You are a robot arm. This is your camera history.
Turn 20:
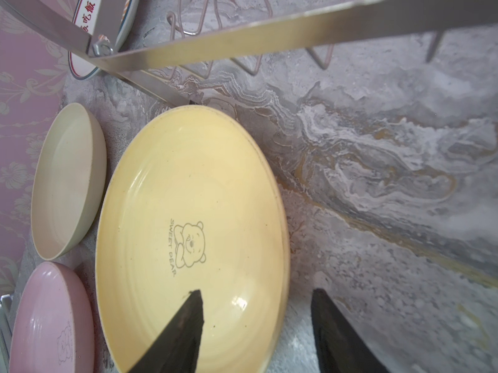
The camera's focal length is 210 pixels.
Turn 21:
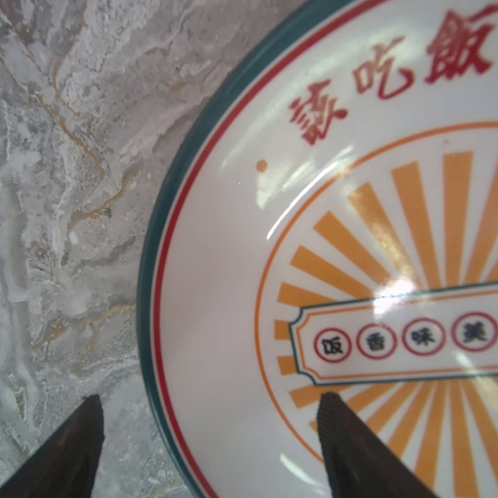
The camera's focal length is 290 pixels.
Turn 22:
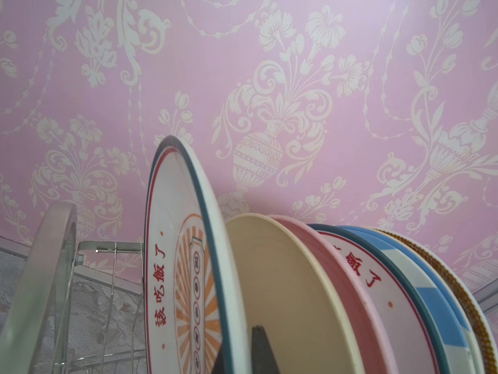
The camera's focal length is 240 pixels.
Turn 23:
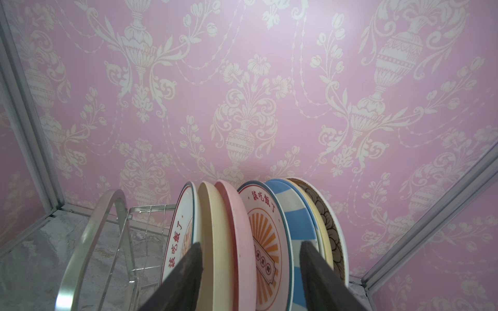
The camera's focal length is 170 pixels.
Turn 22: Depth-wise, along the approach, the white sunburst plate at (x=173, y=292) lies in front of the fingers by 3 inches.
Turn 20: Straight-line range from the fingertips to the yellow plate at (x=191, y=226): 4 inches.
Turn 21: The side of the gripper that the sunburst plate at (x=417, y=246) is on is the right.
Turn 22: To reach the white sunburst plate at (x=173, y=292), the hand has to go left.
